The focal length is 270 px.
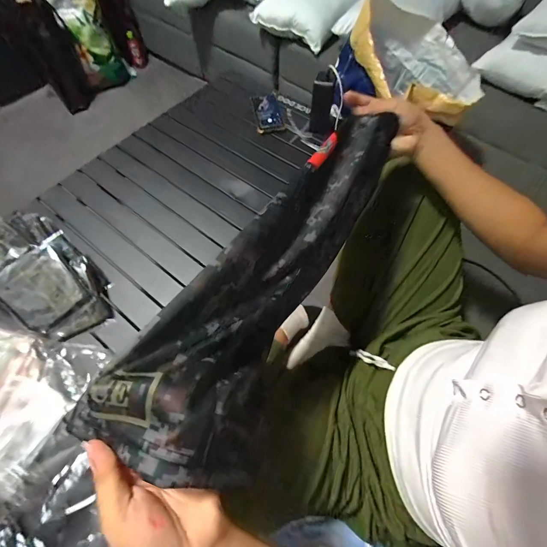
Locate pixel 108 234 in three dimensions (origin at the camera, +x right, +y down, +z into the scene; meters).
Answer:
(-0.376, -0.089, 0.618)

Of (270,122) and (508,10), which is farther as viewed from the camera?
(508,10)

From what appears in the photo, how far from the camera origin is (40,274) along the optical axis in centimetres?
50.1

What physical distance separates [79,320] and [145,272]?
5.65 inches

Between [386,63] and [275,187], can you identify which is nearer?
[275,187]

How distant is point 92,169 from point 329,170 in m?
0.667

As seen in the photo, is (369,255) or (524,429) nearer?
(524,429)

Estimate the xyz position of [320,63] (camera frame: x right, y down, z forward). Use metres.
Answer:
(0.178, -0.791, 1.026)

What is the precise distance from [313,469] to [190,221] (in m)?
0.533

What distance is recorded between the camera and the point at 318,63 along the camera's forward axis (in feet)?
3.364

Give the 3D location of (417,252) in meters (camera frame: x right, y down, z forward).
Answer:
(0.257, -0.037, 0.485)

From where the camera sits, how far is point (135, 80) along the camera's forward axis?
5.241 feet

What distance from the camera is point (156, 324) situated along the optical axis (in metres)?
0.229

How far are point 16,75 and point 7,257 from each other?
5.191 feet

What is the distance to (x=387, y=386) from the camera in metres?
0.391

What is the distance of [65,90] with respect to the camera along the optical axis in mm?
1502

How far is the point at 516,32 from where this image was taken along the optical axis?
2.597ft

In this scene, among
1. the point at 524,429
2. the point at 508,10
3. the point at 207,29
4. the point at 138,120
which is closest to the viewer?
the point at 524,429

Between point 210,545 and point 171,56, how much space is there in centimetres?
210.7

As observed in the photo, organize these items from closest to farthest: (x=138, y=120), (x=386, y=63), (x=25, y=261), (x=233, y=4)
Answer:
(x=25, y=261), (x=386, y=63), (x=233, y=4), (x=138, y=120)

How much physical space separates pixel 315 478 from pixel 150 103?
2.034 metres

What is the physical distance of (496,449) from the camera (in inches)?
7.72

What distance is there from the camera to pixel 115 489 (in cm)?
18.2
